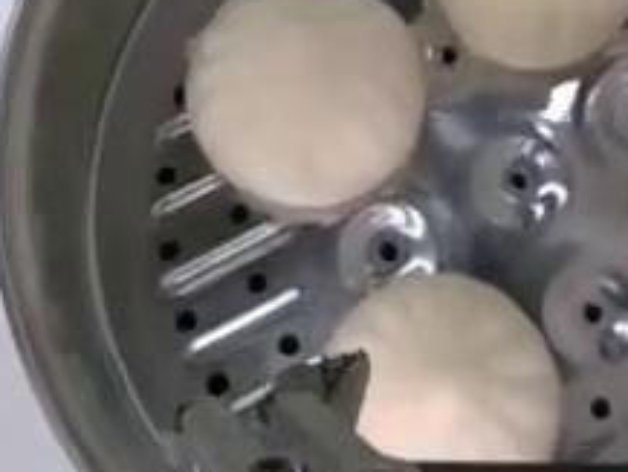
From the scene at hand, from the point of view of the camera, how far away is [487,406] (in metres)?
0.277

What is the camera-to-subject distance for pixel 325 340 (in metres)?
0.317

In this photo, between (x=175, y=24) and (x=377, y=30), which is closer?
(x=377, y=30)

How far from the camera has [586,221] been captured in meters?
0.320

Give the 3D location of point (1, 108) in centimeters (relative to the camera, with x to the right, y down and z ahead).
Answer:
(-7.8, -3.3, 26.5)

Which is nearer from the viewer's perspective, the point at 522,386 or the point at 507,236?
the point at 522,386

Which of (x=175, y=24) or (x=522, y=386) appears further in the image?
(x=175, y=24)

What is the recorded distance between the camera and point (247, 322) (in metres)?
0.320

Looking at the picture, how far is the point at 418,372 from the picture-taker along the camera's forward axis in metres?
0.284

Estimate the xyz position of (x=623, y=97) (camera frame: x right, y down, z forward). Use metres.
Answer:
(0.110, -0.049, 0.327)

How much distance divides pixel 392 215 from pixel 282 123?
5.3cm

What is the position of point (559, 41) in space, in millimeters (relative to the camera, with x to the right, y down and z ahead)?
(82, -65, 309)

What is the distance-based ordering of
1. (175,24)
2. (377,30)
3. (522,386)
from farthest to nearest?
(175,24)
(377,30)
(522,386)

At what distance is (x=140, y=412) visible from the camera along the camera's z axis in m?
0.308

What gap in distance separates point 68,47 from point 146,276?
76 millimetres

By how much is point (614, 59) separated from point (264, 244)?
0.455 feet

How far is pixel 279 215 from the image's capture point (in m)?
0.322

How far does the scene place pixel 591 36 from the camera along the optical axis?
309 millimetres

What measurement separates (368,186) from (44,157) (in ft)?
0.317

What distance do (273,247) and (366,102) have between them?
0.059 metres

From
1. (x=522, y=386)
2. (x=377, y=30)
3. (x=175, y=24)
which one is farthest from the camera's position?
(x=175, y=24)

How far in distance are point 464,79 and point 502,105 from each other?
0.64 inches

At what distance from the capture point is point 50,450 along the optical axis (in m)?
0.459
